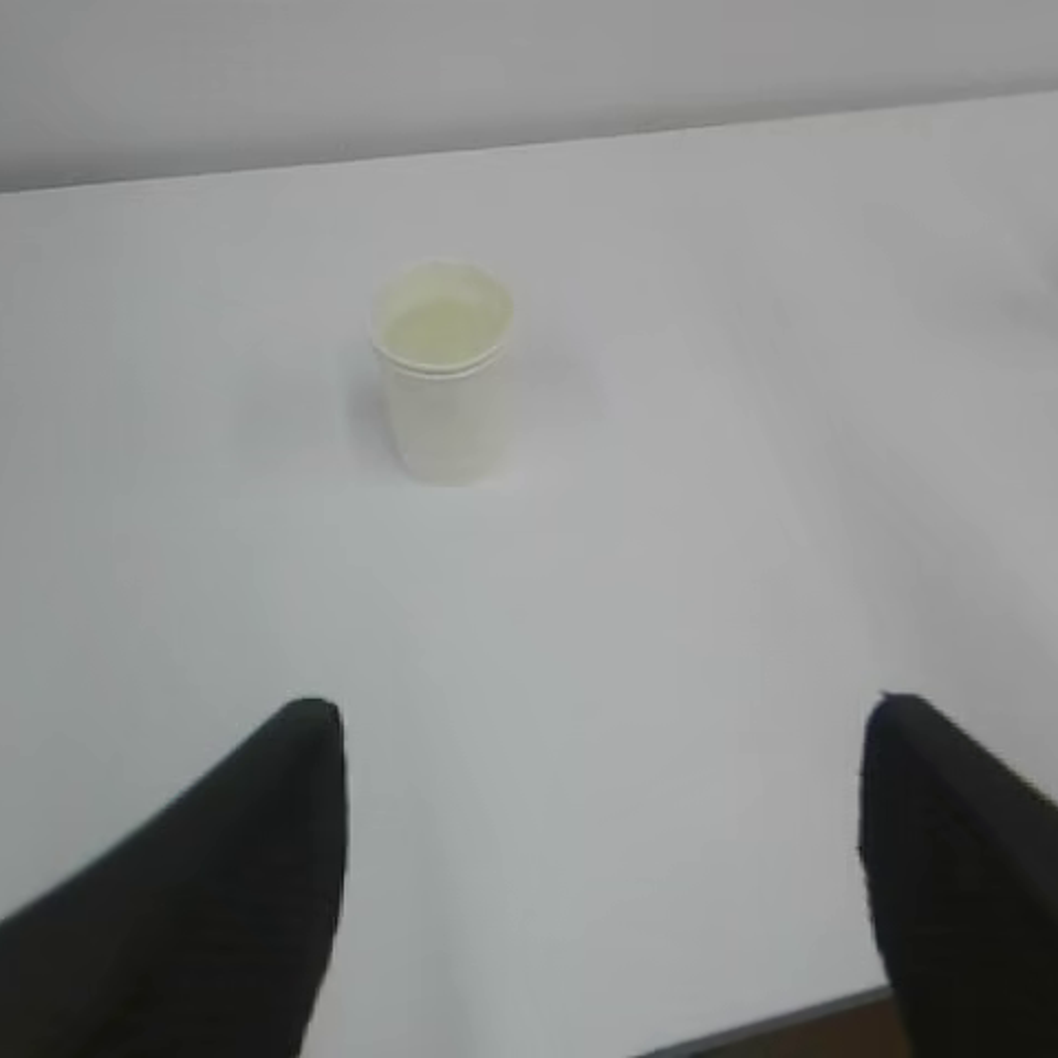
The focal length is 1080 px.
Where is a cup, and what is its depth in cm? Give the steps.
Location: (439, 320)
Opposite edges: (441, 261), (441, 483)
Apparent size = 483 - 261 = 222 px
Actual size: about 10.3 cm
Distance from the camera = focal length * actual size / apparent size = 1080 * 10.3 / 222 = 50.1 cm
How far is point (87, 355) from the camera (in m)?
0.573
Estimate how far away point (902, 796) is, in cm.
10.5
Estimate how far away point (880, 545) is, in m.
0.501
